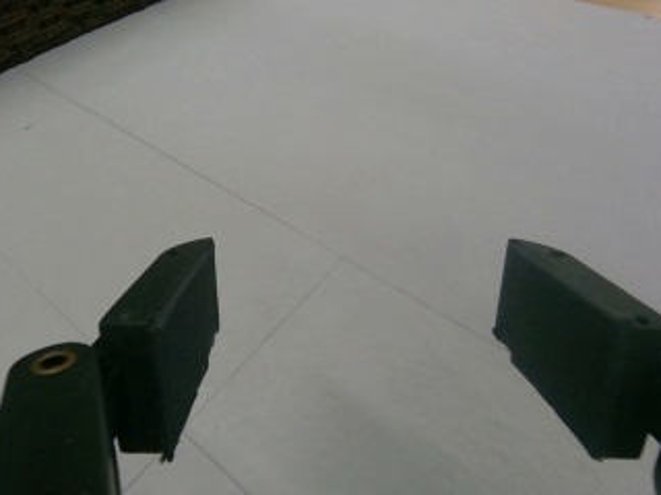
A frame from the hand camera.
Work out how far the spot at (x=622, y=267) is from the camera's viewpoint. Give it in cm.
Looks like 19 cm.
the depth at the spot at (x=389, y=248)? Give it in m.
It's about 0.20 m away.
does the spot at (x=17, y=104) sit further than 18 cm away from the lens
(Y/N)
Y
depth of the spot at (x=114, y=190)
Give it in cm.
Somewhere near 23 cm.
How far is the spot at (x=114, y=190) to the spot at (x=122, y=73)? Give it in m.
roughly 0.12 m
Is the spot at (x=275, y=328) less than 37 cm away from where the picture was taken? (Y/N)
Y
